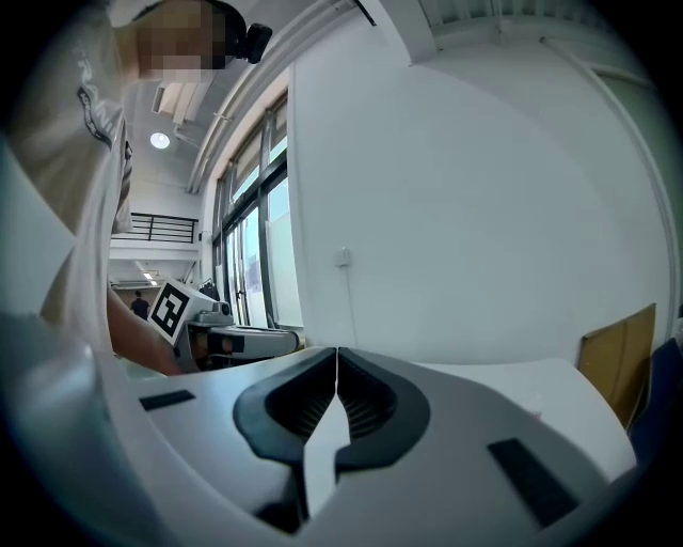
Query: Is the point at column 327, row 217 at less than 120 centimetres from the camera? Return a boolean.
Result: true
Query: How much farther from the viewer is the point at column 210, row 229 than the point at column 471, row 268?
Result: Something like 280 centimetres.
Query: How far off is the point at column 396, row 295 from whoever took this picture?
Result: I'd estimate 67 centimetres.
